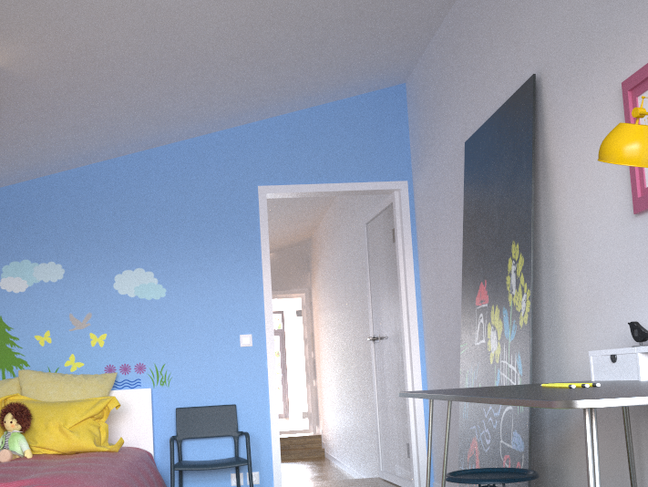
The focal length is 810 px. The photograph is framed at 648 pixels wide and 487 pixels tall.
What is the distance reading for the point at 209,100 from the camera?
16.1 feet

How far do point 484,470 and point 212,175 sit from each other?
318 cm

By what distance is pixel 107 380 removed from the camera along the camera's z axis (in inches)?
196

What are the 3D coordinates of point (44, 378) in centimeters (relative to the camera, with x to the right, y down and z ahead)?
(-171, 83, 483)

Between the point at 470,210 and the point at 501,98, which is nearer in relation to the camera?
the point at 501,98

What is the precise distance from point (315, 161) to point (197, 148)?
0.81m

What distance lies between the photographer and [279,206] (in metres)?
8.73

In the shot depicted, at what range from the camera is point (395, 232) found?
5.68m

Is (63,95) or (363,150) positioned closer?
(63,95)

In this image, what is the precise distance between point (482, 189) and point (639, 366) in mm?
1826

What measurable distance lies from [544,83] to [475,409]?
153 cm

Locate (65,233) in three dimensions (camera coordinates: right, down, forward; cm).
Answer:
(-171, -6, 529)

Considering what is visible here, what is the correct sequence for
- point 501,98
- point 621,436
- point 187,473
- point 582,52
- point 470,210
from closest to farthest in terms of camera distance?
point 621,436
point 582,52
point 501,98
point 470,210
point 187,473

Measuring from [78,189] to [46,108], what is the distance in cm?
116

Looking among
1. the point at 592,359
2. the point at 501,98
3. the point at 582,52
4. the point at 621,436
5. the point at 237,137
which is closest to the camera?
the point at 592,359

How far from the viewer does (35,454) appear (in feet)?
14.4

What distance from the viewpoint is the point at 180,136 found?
5.40m

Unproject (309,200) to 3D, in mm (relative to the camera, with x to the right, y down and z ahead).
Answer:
(-162, -469, 8884)

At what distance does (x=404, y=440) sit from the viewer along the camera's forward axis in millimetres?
5605

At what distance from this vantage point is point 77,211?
5329 millimetres

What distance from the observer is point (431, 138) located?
202 inches

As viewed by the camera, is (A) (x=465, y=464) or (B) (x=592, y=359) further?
(A) (x=465, y=464)

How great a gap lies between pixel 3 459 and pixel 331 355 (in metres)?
6.22
